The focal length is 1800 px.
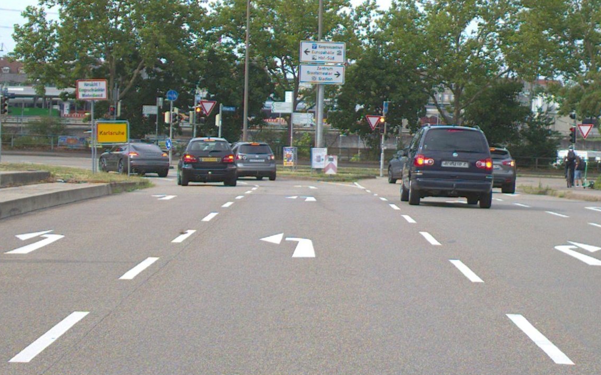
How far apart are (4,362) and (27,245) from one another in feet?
33.6

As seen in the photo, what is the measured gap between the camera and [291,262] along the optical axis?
62.5 ft

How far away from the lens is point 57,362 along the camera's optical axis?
11.1 meters

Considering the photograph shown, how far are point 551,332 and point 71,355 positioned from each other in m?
3.66

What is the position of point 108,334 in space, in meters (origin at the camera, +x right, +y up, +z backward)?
(-1.31, -1.00, -12.37)

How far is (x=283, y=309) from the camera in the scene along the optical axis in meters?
14.3

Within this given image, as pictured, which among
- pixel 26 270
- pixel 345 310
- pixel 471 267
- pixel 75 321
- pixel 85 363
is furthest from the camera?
pixel 471 267

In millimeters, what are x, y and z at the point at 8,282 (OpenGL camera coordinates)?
(-2616, -848, -16257)

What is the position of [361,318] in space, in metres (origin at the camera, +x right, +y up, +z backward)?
(0.46, -0.99, -13.63)

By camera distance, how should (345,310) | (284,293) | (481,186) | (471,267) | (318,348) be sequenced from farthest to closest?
(481,186) → (471,267) → (284,293) → (345,310) → (318,348)

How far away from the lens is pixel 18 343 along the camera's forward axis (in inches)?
469

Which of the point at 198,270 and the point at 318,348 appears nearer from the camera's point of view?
the point at 318,348

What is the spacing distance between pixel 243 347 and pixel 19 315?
2.40 metres

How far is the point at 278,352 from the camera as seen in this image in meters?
11.5

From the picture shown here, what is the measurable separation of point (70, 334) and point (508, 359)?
3.05 meters

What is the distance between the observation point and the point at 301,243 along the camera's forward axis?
22.1 meters

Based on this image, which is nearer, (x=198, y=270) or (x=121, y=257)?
(x=198, y=270)

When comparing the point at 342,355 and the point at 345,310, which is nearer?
the point at 342,355

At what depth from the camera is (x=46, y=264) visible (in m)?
18.2

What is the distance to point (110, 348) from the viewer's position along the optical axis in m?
11.8

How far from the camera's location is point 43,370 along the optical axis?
423 inches

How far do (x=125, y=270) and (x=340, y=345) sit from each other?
20.0 feet

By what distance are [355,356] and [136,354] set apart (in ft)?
4.51
